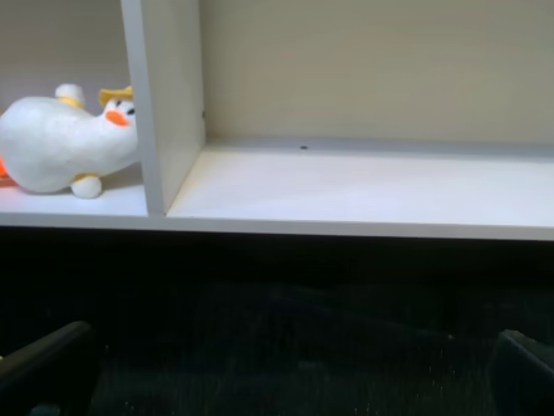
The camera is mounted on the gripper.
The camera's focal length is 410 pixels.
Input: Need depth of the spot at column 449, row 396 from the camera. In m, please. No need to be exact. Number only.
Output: 0.27
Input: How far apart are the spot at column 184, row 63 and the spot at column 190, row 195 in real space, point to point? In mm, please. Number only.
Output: 116
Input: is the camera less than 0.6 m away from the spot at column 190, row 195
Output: yes
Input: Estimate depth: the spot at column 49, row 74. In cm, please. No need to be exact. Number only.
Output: 44
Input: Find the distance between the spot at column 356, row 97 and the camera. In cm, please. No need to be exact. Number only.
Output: 47
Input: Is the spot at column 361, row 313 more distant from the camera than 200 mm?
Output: yes
